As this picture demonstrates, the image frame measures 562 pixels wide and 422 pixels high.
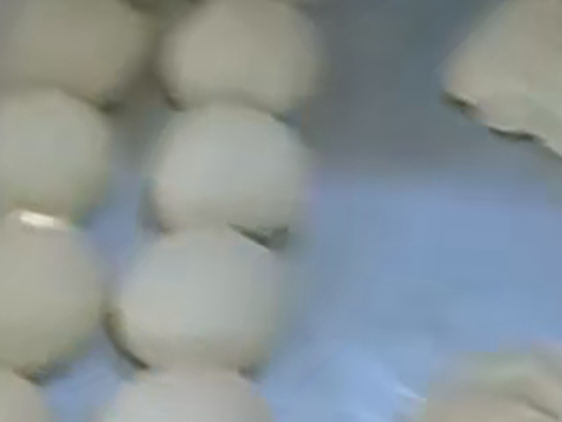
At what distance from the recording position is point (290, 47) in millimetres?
826

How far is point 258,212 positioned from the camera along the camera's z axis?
704 mm

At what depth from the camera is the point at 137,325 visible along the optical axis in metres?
0.682

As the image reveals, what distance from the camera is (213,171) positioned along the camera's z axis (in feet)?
2.305

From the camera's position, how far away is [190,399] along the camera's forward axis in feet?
2.050

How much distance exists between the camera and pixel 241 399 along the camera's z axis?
2.064ft

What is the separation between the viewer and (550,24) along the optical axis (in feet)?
2.533

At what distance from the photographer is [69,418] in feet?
2.114

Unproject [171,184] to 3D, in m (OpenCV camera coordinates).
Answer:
(-0.062, -0.015, 0.716)

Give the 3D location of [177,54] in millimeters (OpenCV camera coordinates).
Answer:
(-66, -99, 807)

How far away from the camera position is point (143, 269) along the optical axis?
68.6cm

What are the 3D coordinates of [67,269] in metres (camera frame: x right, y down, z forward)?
(-0.118, 0.032, 0.692)
